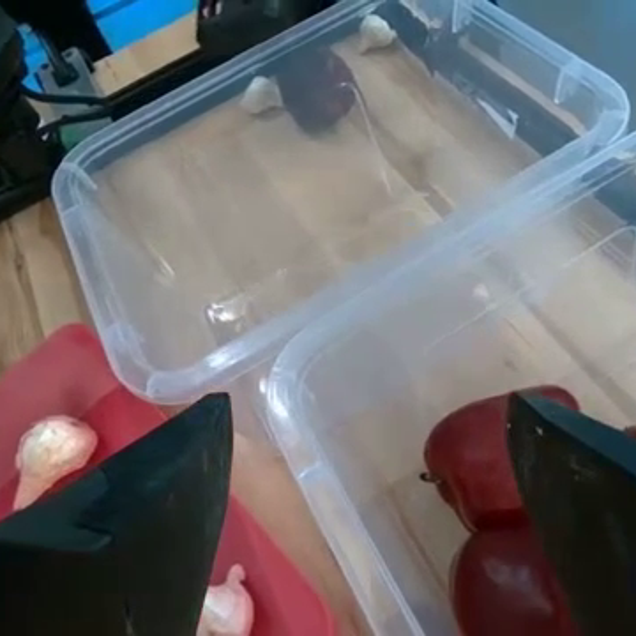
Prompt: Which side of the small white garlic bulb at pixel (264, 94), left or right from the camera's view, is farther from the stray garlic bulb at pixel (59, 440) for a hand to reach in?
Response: Right

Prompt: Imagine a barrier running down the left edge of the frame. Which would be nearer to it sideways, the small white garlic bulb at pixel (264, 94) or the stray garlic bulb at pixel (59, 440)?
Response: The stray garlic bulb

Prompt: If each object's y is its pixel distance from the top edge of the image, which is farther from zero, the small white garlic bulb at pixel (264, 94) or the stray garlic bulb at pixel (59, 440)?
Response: The stray garlic bulb

